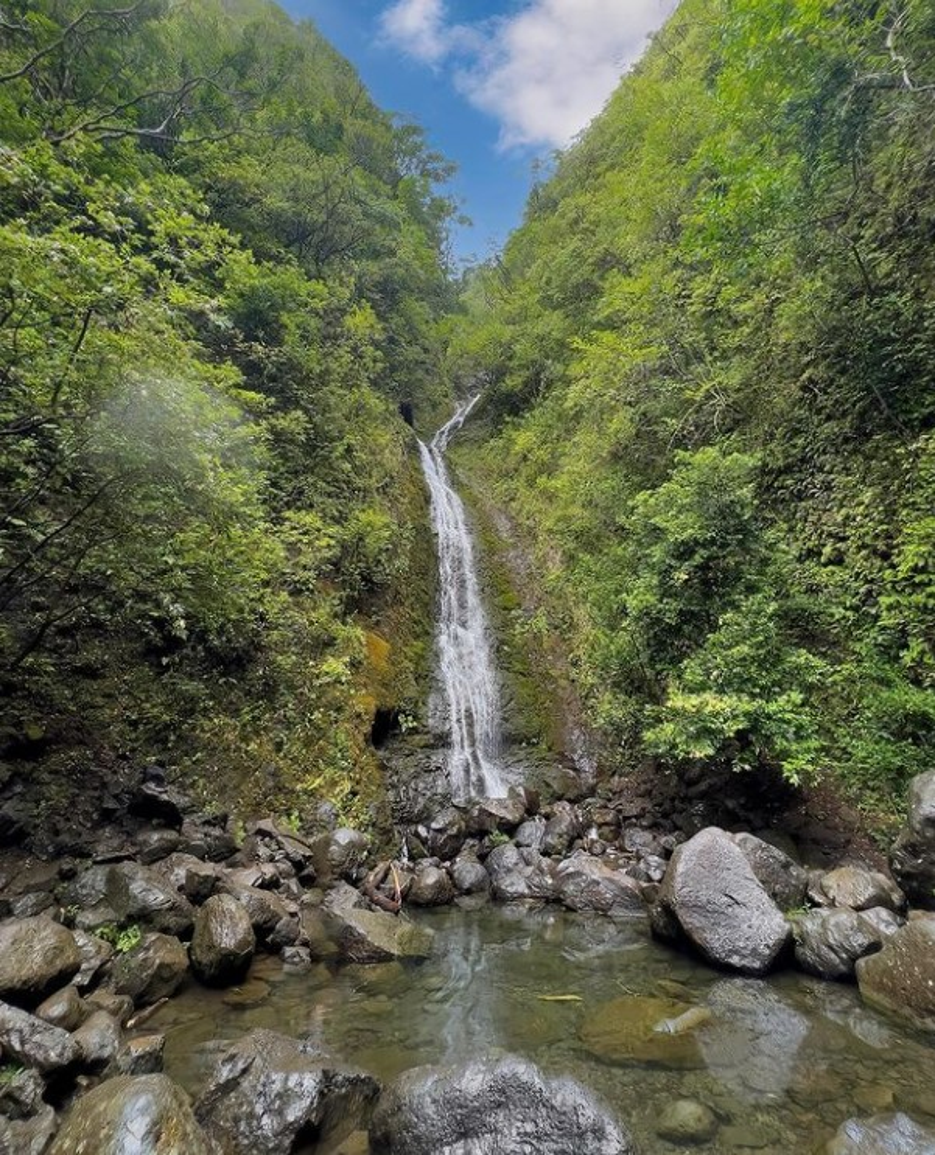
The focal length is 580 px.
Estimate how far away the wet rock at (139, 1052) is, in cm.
425.0
